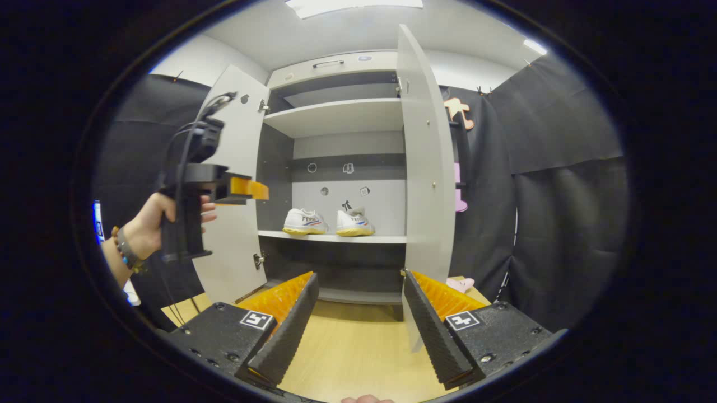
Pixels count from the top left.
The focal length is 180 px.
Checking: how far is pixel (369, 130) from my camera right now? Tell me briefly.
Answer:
Pixel (369, 130) lies at roughly 0.691 metres from the camera.
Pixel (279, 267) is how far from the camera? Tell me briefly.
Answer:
From the lens, pixel (279, 267) is about 0.597 metres away.
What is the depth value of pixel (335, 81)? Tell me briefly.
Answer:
Along the camera's viewing axis, pixel (335, 81) is 0.516 metres out.
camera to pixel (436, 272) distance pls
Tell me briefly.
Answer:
The photo places pixel (436, 272) at a depth of 0.193 metres.
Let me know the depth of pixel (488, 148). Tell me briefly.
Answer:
The camera's distance to pixel (488, 148) comes out to 0.837 metres.
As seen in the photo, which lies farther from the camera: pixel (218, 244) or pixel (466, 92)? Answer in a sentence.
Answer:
In terms of distance to the camera, between pixel (218, 244) and pixel (466, 92) the larger belongs to pixel (466, 92).
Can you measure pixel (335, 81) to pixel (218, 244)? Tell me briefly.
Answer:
The straight-line distance between pixel (335, 81) and pixel (218, 244) is 0.720 metres.
